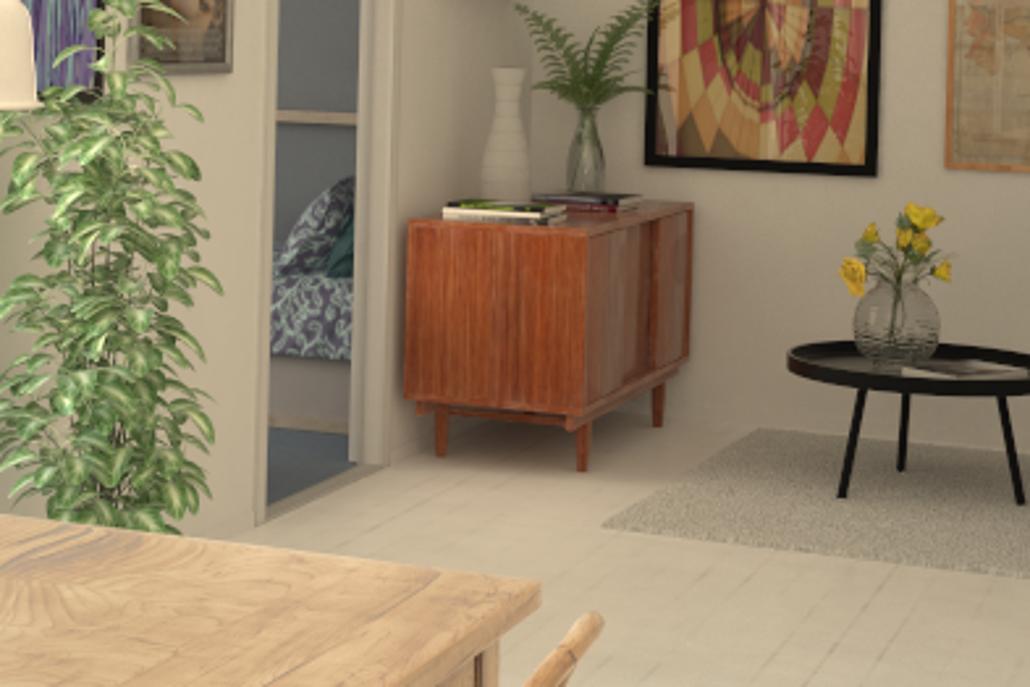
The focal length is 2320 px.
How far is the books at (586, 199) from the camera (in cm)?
743.9
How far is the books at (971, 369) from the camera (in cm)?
645.6
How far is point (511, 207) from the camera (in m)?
6.87
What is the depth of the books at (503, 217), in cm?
687.6
